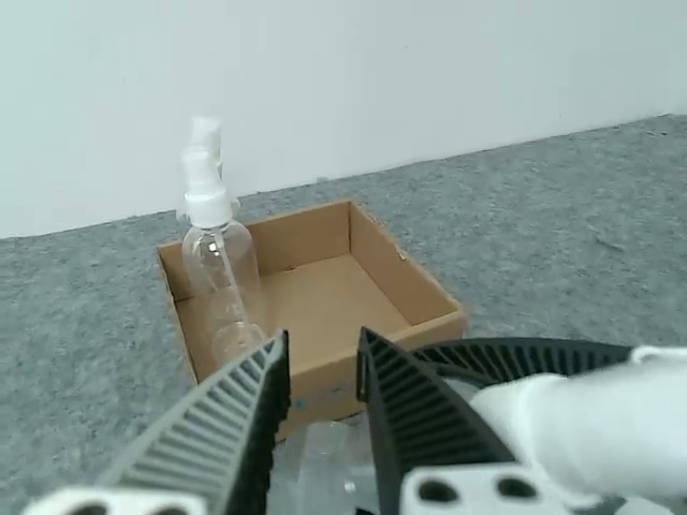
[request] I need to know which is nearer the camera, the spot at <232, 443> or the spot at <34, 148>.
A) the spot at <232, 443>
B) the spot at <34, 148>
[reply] A
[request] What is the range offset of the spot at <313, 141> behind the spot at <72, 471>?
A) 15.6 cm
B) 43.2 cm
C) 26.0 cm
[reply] C
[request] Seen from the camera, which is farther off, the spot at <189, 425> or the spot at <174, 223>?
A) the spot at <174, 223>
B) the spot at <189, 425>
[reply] A
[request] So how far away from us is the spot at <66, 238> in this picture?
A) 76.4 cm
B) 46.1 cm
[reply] B
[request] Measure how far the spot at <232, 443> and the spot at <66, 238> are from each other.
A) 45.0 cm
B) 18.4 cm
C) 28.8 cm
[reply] A
